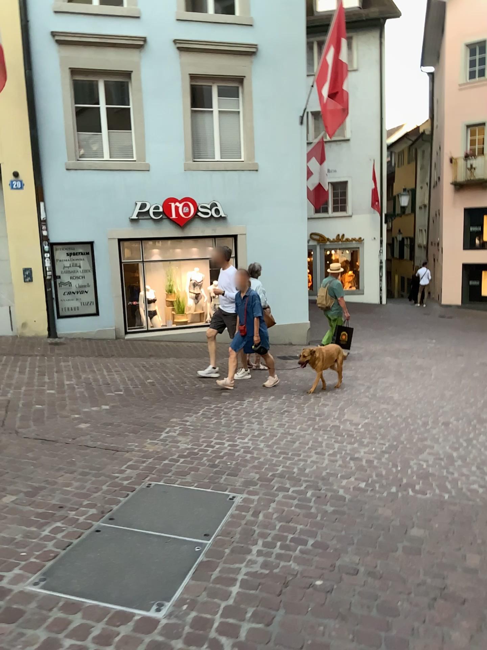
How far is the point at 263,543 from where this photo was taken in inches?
109

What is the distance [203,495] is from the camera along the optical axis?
3328mm

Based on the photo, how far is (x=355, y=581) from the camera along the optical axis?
8.14 feet

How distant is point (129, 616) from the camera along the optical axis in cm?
213

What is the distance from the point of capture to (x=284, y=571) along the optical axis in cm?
252

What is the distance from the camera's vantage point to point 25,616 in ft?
6.85

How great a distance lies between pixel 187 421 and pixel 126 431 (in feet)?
2.02

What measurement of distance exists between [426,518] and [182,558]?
1.52 m

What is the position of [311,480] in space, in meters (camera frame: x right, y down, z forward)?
(0.48, 1.11, 3.70)

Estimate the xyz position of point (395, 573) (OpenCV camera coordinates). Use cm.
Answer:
(73, 122, 257)

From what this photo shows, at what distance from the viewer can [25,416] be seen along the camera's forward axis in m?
4.66

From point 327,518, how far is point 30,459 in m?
2.04

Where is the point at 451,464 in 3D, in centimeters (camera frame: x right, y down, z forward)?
(163, 114, 421)

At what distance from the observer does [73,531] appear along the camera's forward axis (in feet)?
9.16

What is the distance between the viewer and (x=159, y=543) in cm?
271
